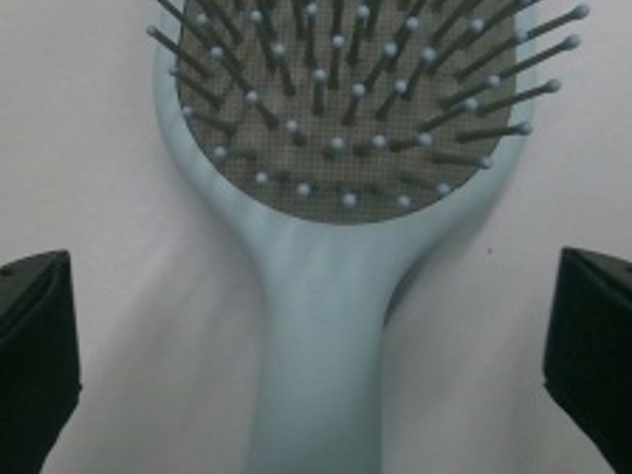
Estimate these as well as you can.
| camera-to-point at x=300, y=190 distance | 10.8 centimetres |
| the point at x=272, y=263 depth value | 10.7 centimetres |
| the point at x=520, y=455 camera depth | 12.4 centimetres |
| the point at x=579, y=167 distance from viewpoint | 13.5 centimetres |
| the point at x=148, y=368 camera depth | 12.1 centimetres |
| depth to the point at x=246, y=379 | 12.3 centimetres |
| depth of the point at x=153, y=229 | 12.6 centimetres |
